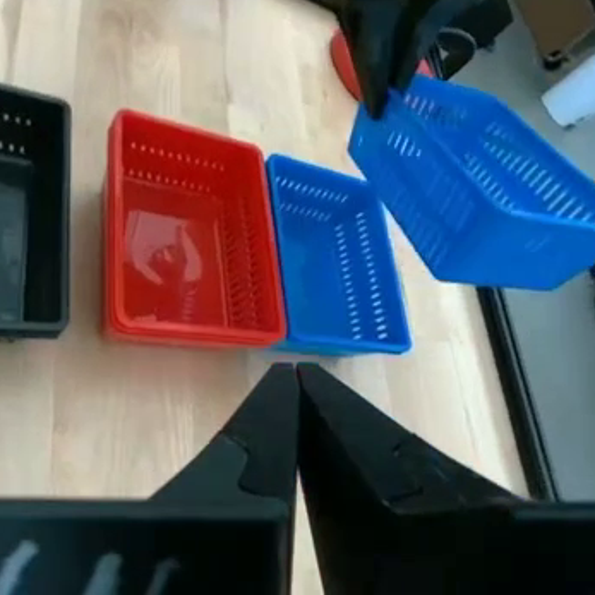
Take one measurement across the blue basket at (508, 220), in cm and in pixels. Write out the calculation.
Real size ≈ 13.9 cm
Edge pixels: (386, 106), (567, 279)
Size in the image = √((567 − 386)² + (279 − 106)²) = 250 px
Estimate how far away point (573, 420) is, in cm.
206.6
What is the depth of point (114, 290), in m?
0.308
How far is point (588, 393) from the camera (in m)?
2.188
